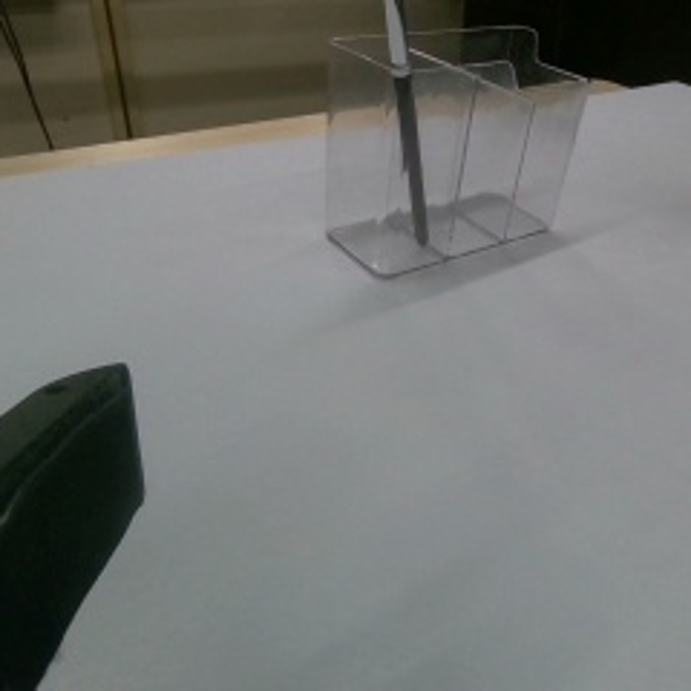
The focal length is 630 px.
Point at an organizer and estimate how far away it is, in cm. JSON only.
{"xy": [496, 102], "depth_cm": 28.8}
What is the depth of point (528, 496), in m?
0.21
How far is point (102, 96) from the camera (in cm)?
137.6
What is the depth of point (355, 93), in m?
0.28
